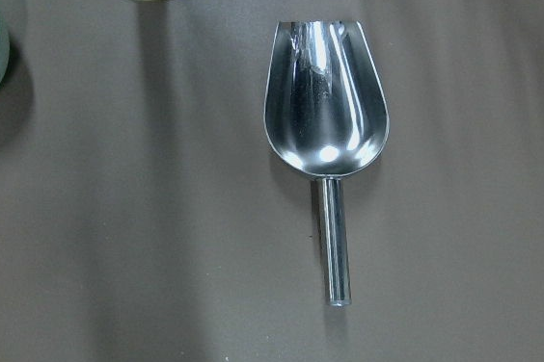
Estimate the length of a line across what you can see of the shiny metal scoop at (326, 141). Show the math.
Actual size: about 19.6 cm
Edges: (326, 21), (326, 259)
Size in the image = 259 - 21 = 238 px
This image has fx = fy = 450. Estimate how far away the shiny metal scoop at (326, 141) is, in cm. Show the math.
Distance from the camera = focal length * actual size / size in the image = 450 * 19.6 / 238 = 37.1 cm
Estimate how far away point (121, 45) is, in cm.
37.8
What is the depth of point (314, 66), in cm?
36.4
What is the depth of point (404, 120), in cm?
38.6
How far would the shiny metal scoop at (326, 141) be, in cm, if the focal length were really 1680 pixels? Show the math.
Distance from the camera = focal length * actual size / size in the image = 1680 * 19.6 / 238 = 138.4 cm
